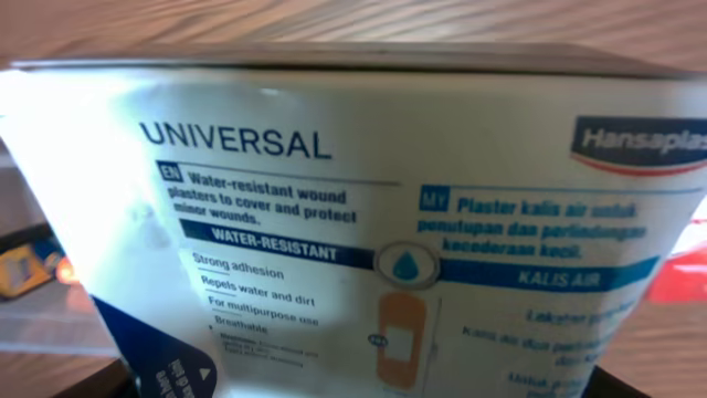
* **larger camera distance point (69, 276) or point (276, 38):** point (69, 276)
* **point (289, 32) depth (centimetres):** 26.6
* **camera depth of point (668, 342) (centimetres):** 28.4
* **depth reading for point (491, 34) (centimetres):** 24.8
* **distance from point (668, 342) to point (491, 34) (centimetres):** 28.0
